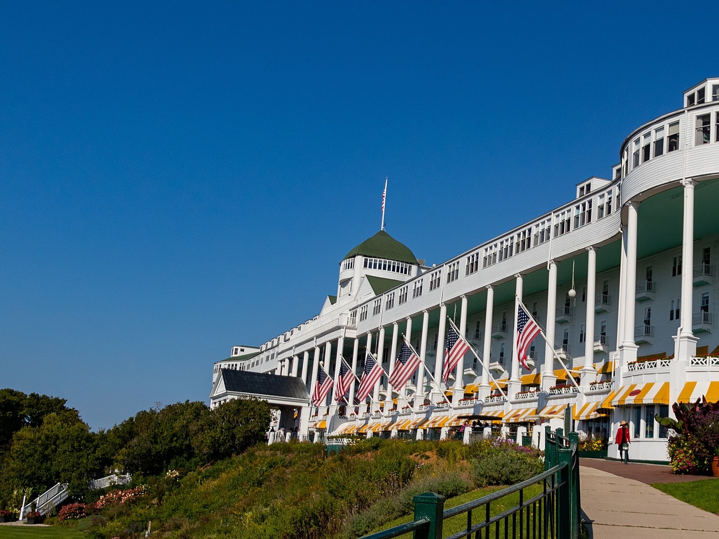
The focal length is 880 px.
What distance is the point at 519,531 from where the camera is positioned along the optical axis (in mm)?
10621

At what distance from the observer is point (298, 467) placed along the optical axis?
1643 inches

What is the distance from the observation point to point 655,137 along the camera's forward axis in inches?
1635

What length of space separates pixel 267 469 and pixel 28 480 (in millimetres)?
23962

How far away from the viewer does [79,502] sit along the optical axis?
58.9 metres

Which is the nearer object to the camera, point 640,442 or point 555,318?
point 640,442

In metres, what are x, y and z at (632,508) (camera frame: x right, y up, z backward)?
(5.41, -4.75, -17.04)

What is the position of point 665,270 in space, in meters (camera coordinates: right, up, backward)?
(18.55, -0.06, -51.81)

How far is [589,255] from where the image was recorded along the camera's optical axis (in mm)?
50360

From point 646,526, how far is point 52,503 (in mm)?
52038

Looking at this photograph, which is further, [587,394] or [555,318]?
[555,318]

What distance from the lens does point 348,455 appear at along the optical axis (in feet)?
127

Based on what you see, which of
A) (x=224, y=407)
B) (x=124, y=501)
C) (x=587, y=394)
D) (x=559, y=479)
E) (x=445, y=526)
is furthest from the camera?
(x=224, y=407)

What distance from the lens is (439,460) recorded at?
26675mm

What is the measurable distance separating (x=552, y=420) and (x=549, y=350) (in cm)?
447

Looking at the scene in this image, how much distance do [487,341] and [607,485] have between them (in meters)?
39.7

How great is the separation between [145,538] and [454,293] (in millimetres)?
35035

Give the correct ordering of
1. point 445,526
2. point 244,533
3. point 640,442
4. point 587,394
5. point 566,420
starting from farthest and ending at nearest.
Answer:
point 587,394 → point 640,442 → point 566,420 → point 244,533 → point 445,526

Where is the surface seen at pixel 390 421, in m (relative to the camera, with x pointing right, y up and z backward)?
(2.63, -12.63, -73.08)

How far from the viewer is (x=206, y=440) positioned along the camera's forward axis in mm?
64007

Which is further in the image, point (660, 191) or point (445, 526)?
point (660, 191)

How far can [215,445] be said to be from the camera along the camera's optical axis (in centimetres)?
6414

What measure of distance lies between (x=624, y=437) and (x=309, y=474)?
46.3ft
